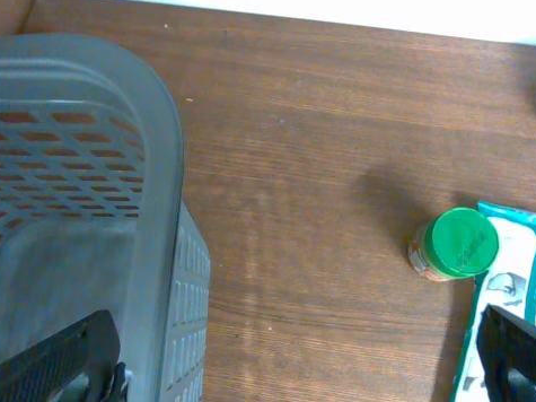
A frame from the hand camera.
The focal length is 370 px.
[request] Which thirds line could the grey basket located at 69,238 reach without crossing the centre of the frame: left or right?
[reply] Left
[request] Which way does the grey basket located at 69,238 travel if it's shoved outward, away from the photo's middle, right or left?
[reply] Left
